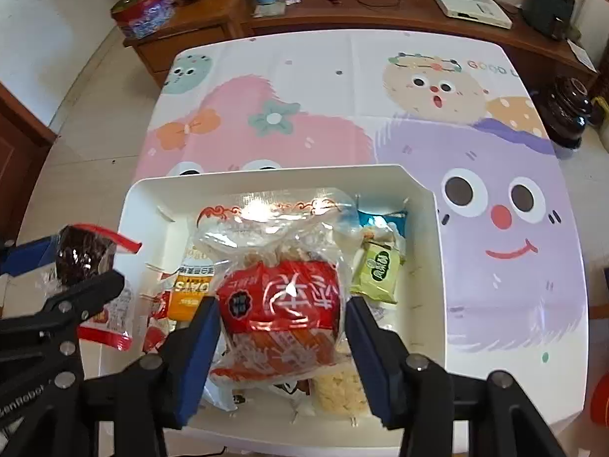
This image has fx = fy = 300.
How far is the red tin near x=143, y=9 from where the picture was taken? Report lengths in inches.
32.9 in
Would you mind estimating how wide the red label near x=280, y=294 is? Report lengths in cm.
2.4 cm
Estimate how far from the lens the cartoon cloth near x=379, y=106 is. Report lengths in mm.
390 mm
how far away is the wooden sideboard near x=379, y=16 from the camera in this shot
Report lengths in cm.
92.0 cm
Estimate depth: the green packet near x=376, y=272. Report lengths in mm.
282 mm
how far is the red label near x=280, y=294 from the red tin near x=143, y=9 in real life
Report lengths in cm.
121.7 cm
